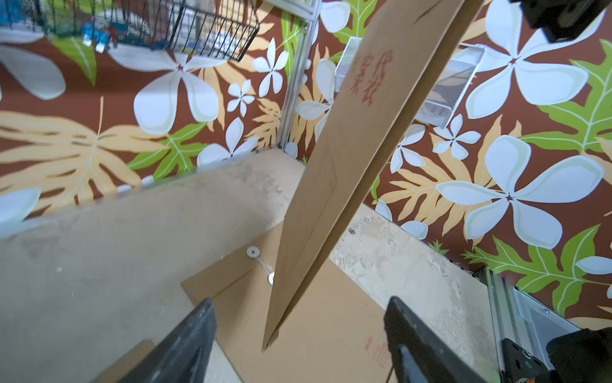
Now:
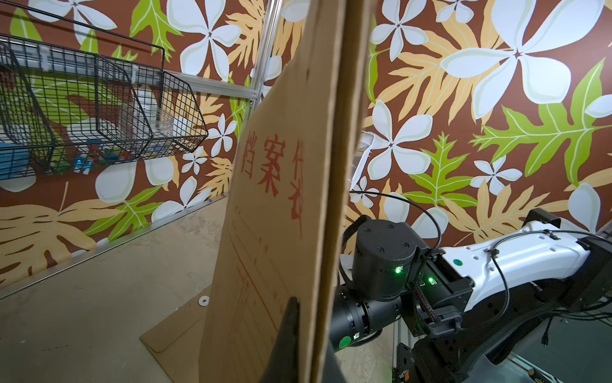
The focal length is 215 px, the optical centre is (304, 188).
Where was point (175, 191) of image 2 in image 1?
[221, 134]
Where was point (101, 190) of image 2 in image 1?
[141, 117]
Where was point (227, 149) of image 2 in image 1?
[276, 90]
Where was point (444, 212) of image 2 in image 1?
[598, 162]
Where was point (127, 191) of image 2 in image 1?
[170, 123]
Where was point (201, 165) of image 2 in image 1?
[248, 105]
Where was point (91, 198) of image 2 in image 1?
[131, 124]
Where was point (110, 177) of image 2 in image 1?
[149, 101]
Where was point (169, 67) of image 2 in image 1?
out of view
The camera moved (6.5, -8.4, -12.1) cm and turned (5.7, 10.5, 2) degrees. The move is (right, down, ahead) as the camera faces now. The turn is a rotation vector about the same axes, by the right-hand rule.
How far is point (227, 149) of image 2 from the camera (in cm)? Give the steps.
Same point in image 1: (276, 90)
Lens distortion: small, but non-square pixels can throw off triangulation
Estimated depth ≈ 81.0 cm
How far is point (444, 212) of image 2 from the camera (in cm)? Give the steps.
Same point in image 1: (598, 162)
Lens distortion: small
With the camera's turn undone = (598, 162) rotated by (-5.7, -10.5, -2) degrees = (505, 179)
Disparity in x = 505 - 444 = 61 px
Pixels from centre = 505 - 304 = 201 px
Depth = (focal length × move right - pixels from centre × move ahead) / disparity = (215 × 6.5 - 201 × (-12.1)) / 61 = (1397.5 - (-2432.1)) / 61 = 3829.6 / 61 = 62.8 cm
